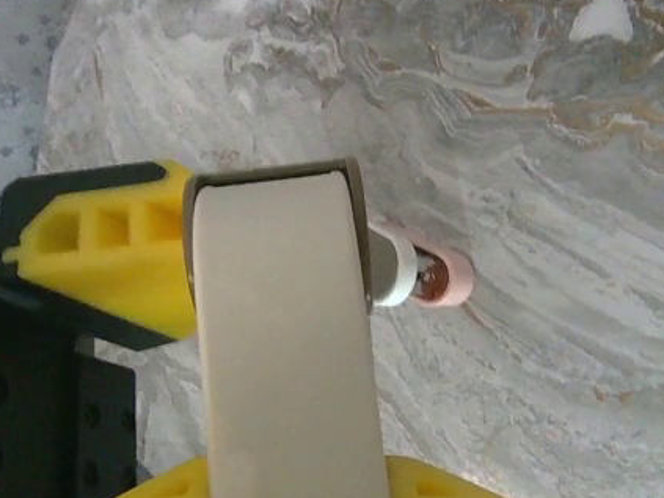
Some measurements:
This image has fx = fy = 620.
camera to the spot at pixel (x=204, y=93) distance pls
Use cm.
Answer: approximately 38.7 cm
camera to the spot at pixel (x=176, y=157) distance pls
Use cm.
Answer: approximately 40.6 cm
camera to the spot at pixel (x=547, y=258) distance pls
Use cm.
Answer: approximately 22.3 cm
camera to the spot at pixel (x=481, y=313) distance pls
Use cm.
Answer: approximately 24.0 cm
